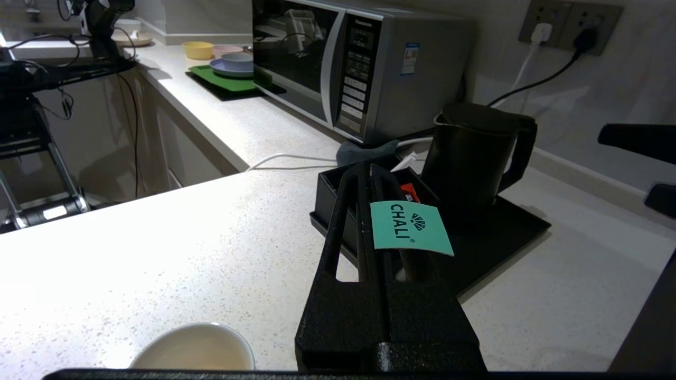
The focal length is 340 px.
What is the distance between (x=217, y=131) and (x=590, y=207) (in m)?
0.813

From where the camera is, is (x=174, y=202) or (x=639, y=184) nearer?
(x=174, y=202)

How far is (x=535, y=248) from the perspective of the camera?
558mm

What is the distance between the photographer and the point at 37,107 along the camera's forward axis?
100.6cm

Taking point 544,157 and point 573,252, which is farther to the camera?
point 544,157

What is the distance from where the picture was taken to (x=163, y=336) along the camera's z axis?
0.871 feet

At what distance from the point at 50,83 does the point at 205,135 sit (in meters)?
0.596

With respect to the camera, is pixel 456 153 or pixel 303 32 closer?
pixel 456 153

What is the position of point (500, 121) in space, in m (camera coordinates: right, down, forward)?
(0.243, -0.110, 0.509)

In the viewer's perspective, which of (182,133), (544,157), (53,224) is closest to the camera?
(53,224)

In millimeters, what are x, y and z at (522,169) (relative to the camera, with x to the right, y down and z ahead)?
(314, -42, 580)

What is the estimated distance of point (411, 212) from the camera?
0.099 metres

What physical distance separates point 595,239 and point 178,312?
2.187 ft

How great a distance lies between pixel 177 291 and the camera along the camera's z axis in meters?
0.411

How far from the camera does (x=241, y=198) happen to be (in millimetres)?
580

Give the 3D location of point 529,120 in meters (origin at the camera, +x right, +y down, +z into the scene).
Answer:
(0.299, -0.116, 0.533)

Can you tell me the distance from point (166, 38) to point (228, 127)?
0.833 m

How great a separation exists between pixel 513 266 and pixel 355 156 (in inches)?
13.19

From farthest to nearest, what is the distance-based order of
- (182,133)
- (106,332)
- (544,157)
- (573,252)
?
(182,133), (544,157), (573,252), (106,332)

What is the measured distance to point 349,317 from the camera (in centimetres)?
7.0

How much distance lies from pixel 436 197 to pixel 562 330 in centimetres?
23.7

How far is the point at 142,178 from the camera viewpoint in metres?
1.550

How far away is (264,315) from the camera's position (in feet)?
1.314
